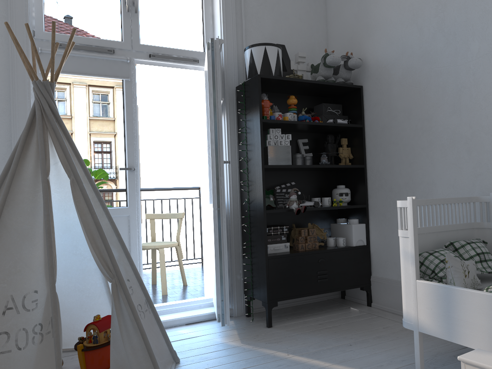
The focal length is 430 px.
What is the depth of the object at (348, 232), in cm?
330.8
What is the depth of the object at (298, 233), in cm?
323.3
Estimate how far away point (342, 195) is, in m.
3.24
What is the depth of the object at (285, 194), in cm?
320.6
